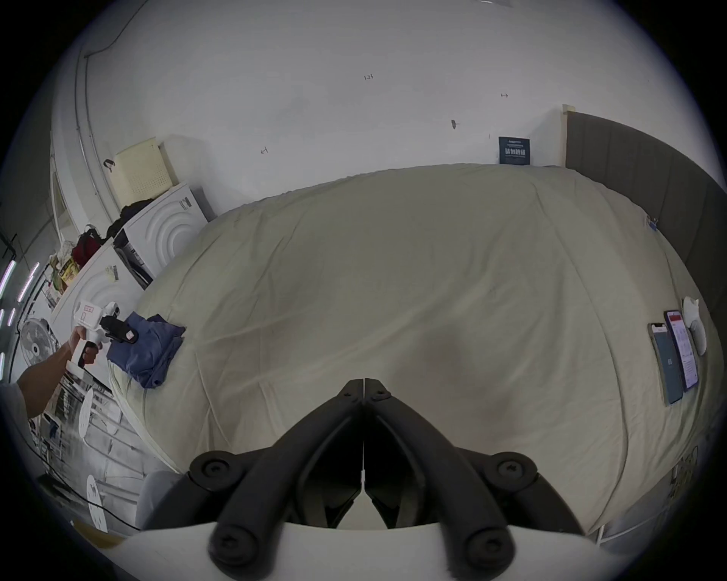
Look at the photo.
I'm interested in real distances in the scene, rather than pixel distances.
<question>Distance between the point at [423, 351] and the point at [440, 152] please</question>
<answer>approx. 0.997 m</answer>
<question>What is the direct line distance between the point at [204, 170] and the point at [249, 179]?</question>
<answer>approx. 0.408 m</answer>
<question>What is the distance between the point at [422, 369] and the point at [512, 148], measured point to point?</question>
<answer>approx. 1.143 m</answer>
